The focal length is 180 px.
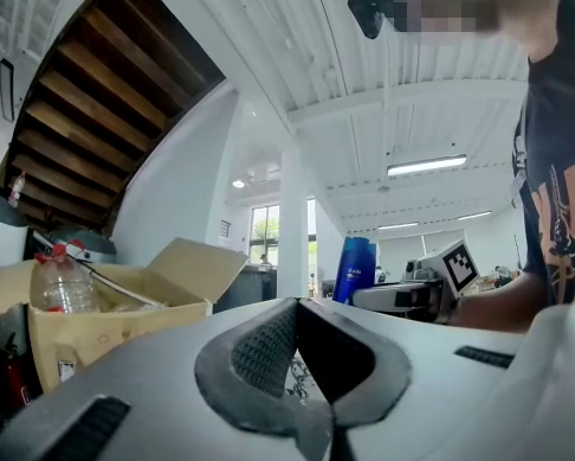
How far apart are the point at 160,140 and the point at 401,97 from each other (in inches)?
91.83

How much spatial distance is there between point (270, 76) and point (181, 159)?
1.078 m

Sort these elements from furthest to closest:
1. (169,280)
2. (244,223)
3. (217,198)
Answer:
(244,223) > (217,198) > (169,280)

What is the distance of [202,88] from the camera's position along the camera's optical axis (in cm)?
119.8

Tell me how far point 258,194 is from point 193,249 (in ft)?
8.998

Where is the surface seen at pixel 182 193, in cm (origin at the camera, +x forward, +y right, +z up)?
(115.3, -74.5, 24.7)

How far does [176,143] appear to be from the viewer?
1477mm

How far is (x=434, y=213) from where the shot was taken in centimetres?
360.1

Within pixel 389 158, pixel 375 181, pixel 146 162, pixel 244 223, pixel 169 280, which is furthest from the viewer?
pixel 244 223

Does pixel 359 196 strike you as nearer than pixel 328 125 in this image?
No

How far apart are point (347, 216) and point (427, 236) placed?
231.8 centimetres

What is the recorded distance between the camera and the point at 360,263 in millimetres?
227

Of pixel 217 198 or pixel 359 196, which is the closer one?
pixel 217 198

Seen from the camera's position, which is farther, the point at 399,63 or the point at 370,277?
the point at 399,63

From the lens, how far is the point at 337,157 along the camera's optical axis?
2.471 meters

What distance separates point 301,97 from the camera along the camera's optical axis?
1.552 metres

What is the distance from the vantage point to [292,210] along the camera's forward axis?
5.885 feet

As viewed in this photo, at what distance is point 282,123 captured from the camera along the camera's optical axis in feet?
5.210

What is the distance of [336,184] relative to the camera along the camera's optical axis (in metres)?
3.244

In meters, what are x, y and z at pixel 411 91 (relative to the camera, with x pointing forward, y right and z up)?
(1.189, 1.190, 1.309)

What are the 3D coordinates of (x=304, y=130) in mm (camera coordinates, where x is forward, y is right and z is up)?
(2011, 208, 1240)

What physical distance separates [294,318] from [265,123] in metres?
1.883

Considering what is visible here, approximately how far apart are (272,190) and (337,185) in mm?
1268
